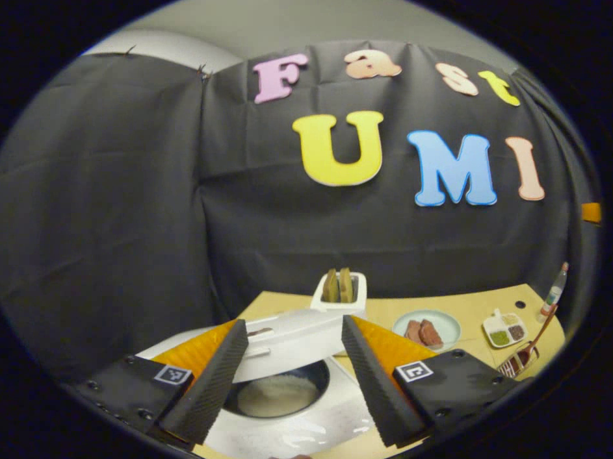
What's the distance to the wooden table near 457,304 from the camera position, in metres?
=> roughly 0.608m
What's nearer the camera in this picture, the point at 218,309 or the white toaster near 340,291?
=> the white toaster near 340,291
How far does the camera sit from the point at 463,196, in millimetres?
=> roughly 619mm
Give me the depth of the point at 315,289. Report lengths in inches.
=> roughly 35.4in
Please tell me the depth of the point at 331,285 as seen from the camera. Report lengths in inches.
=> roughly 20.6in
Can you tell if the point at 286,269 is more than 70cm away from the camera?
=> yes
